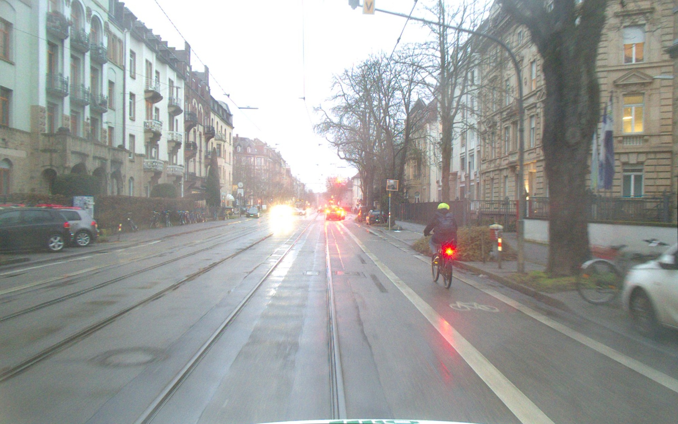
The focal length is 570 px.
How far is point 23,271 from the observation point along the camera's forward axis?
14519 mm

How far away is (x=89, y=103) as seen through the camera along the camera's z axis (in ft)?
126

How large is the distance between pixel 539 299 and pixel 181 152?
201 feet

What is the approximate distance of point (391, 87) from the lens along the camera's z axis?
145 ft

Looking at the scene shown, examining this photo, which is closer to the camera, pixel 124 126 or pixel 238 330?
pixel 238 330

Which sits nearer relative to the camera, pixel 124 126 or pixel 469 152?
pixel 124 126

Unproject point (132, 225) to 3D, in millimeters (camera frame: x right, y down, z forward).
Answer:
(-11859, 888, 31833)

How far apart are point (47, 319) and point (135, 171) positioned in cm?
4619

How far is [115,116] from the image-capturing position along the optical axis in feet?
151

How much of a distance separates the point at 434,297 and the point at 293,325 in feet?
11.6

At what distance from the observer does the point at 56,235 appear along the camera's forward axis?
19291 mm

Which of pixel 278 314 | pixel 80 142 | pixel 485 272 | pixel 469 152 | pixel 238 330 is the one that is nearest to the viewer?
pixel 238 330

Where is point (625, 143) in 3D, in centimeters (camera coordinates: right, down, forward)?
(1650, -364, 3346)

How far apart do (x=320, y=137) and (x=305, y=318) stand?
174 ft

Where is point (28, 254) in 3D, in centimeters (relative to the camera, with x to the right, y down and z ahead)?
(-1071, 147, 1930)

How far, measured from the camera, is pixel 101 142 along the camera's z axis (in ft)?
138

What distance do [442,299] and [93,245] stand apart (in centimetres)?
1766

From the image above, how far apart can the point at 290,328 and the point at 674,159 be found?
2283cm

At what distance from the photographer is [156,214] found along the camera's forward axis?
118 ft

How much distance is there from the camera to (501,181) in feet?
159

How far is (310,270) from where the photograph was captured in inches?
556

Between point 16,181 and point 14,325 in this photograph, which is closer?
point 14,325

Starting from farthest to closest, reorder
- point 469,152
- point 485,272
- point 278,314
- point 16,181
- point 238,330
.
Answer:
point 469,152 → point 16,181 → point 485,272 → point 278,314 → point 238,330
